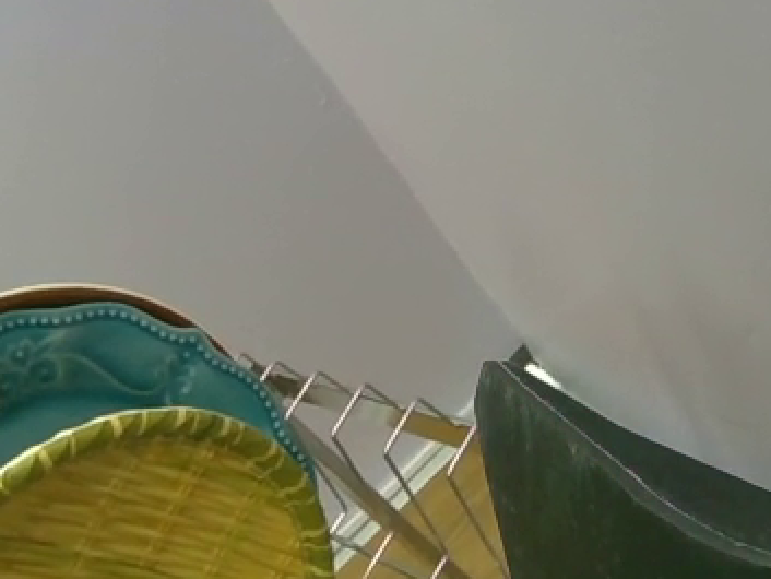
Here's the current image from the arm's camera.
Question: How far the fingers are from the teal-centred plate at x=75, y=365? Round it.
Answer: 20 centimetres

